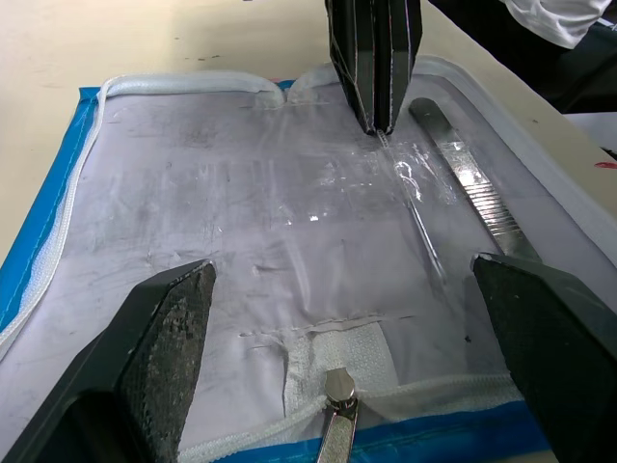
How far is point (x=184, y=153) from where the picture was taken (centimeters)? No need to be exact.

Looks like 14 centimeters.

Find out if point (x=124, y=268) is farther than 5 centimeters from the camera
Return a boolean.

True

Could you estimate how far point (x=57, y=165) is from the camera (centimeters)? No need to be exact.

I'd estimate 14 centimeters.

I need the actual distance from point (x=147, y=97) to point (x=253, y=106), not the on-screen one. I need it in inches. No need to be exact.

About 2 inches, straight-line.

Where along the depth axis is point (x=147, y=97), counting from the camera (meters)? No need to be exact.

It's roughly 0.17 meters from the lens.

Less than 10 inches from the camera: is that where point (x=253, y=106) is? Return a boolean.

True

